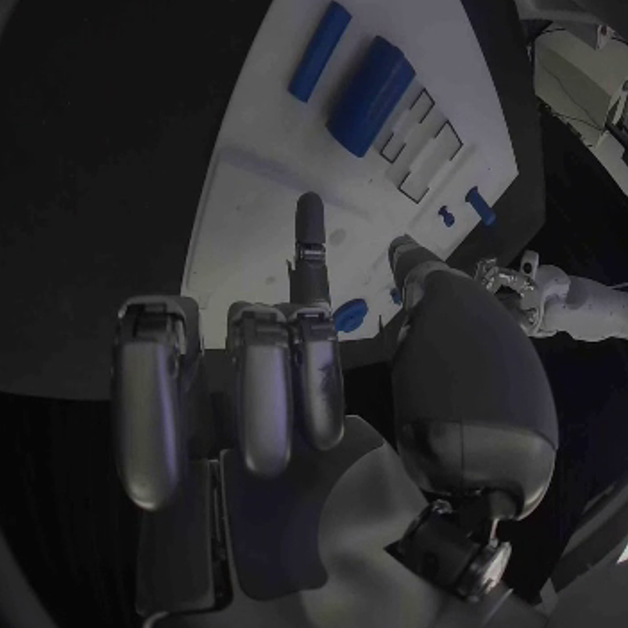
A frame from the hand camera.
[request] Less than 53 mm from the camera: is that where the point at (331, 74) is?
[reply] Nope
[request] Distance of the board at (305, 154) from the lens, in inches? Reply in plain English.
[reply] From the lens, the board at (305, 154) is about 6.4 in away.
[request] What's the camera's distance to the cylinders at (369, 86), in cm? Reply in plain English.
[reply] Relative to the camera, the cylinders at (369, 86) sits at a depth of 11.3 cm.
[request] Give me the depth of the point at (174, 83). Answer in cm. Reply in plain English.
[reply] The distance from the camera to the point at (174, 83) is 10.1 cm.
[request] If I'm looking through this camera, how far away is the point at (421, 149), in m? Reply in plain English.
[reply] The distance from the camera to the point at (421, 149) is 0.171 m.
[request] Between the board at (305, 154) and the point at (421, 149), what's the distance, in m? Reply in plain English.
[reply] The distance from the board at (305, 154) to the point at (421, 149) is 0.101 m.
